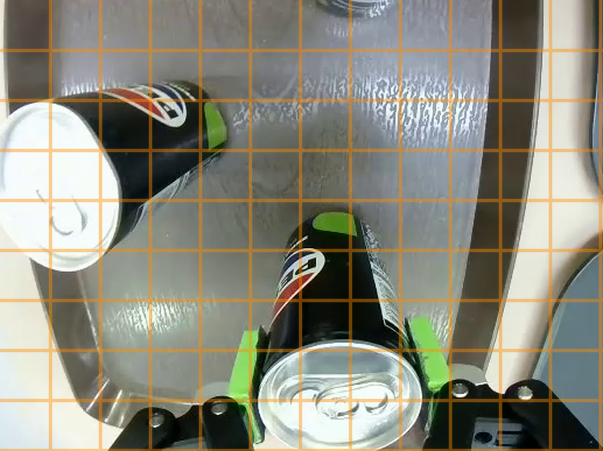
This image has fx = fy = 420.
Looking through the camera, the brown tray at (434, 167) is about 21.7 cm away.
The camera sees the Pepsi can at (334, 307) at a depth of 12.8 cm.
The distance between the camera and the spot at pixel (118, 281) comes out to 25.7 cm.
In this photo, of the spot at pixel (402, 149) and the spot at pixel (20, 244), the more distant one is the spot at pixel (402, 149).
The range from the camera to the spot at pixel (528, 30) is 17.0 cm.
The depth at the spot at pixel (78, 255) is 11.5 cm.
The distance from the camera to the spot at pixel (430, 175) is 21.9 cm.
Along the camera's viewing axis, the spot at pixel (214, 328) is 26.4 cm out.
